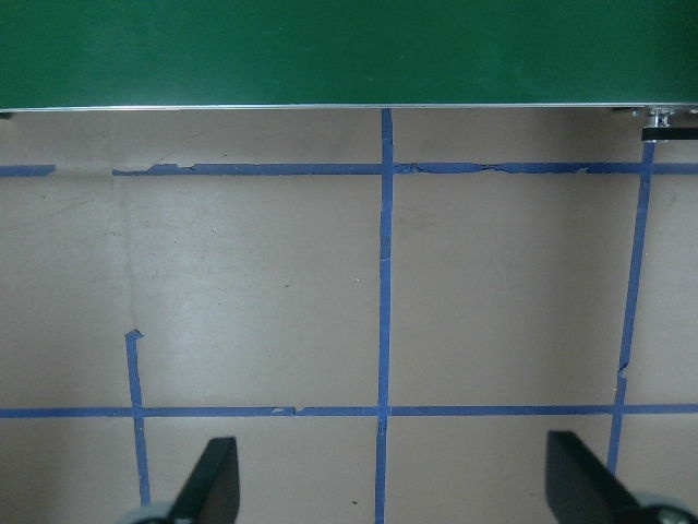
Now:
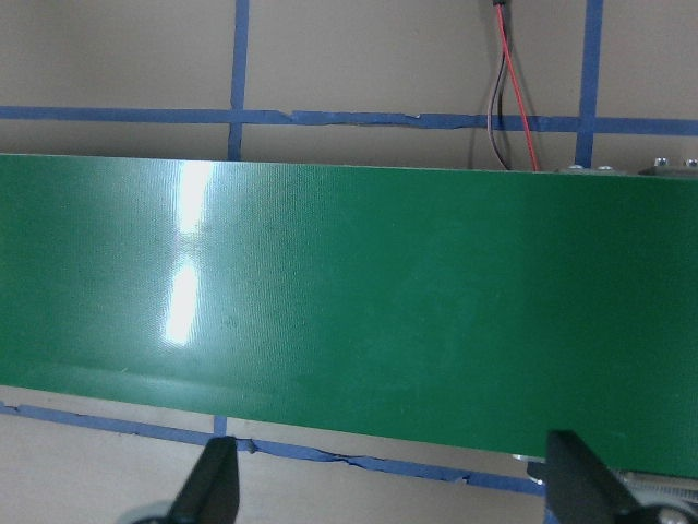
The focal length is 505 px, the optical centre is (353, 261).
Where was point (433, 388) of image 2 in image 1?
[602, 59]
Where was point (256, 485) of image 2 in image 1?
[421, 200]
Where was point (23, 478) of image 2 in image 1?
[205, 232]
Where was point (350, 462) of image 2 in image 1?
[497, 169]
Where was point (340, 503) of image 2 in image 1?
[490, 203]
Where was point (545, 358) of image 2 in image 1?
[679, 28]
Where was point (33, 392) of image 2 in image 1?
[208, 151]
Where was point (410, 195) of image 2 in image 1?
out of view
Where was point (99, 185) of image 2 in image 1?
out of view
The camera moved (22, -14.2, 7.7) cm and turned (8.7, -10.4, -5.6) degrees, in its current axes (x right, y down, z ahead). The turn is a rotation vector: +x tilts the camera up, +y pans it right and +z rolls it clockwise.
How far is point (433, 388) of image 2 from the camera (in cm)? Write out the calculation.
Match in image 1: (602, 59)
Lens distortion: small
Without the rotation = (602, 59) rotated by (-8.7, 10.4, 5.6) degrees = (730, 157)
Shift in x = 730 - 433 = 297 px
Pixels from centre = 730 - 353 = 377 px
Depth = (focal length * move right - pixels from centre * move ahead) / shift = (505 * 22 - 377 * 7.7) / 297 = (11110 - 2902.9) / 297 = 8207.1 / 297 = 27.6 cm
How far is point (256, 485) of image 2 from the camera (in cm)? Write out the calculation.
Match in image 1: (421, 200)
Lens distortion: small
Without the rotation = (421, 200) rotated by (-8.7, 10.4, 5.6) degrees = (519, 288)
Shift in x = 519 - 256 = 263 px
Pixels from centre = 519 - 353 = 166 px
Depth = (focal length * move right - pixels from centre * move ahead) / shift = (505 * 22 - 166 * 7.7) / 263 = (11110 - 1278.2) / 263 = 9831.8 / 263 = 37.4 cm
